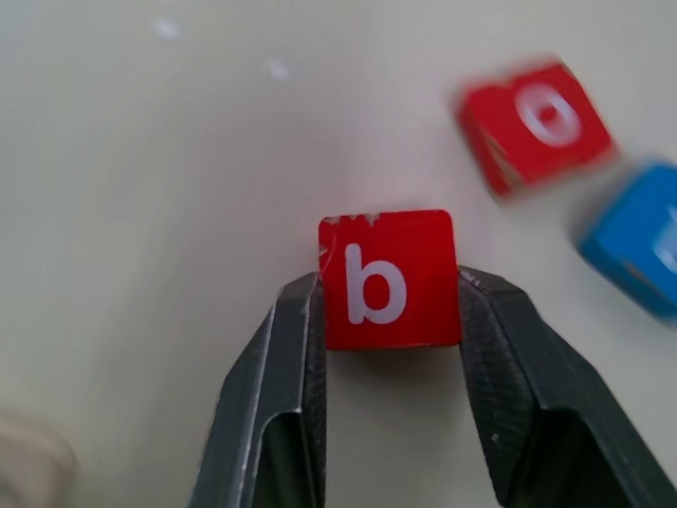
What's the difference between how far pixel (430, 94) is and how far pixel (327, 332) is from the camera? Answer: approximately 2.7 cm
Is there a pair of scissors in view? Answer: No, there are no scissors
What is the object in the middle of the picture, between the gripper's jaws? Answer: A red letter block
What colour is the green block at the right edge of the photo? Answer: Blue
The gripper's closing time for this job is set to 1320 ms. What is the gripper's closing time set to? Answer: 1320 ms
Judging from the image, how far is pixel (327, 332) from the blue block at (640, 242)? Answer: approximately 8.0 cm
